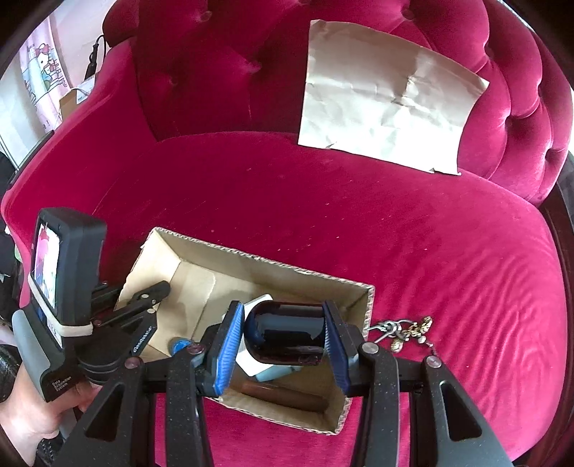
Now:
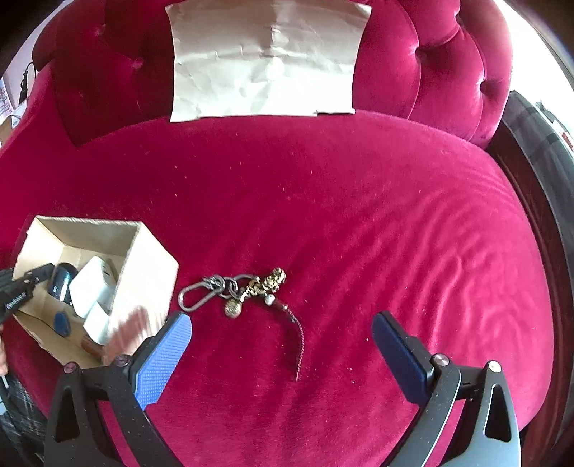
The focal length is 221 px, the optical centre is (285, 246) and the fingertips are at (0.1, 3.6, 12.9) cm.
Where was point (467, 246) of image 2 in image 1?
[523, 302]
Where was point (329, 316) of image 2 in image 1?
[451, 350]
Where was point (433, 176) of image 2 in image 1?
[509, 243]
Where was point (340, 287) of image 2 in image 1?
[458, 331]
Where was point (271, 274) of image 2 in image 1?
[425, 322]
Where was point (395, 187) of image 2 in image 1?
[488, 255]
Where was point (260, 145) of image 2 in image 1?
[399, 199]
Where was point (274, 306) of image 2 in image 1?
[423, 344]
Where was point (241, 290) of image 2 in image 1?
[405, 332]
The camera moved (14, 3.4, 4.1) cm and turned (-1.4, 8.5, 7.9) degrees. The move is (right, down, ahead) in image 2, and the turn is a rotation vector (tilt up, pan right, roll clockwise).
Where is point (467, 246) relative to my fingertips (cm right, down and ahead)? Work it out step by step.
Match in image 1: (523, 302)
Lens distortion: too large to triangulate
Depth ≈ 19.8 cm
Right of the camera ≈ 21.7 cm
Down from the camera ≈ -0.1 cm
From the fingertips = (right, down, depth) - fingertips = (21.7, -0.1, 19.8) - (0.1, 3.6, 12.9) = (21.6, -3.7, 6.9) cm
Would closing now pinch that exact spot? no
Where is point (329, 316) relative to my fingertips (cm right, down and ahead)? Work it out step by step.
Match in image 1: (451, 350)
Lens distortion: too large to triangulate
Depth ≈ 16.7 cm
Right of the camera ≈ 3.5 cm
Down from the camera ≈ 5.5 cm
From the fingertips = (right, down, depth) - fingertips = (3.5, 5.5, 16.7) - (0.1, 3.6, 12.9) = (3.4, 1.9, 3.8) cm
Would closing now pinch that exact spot? no
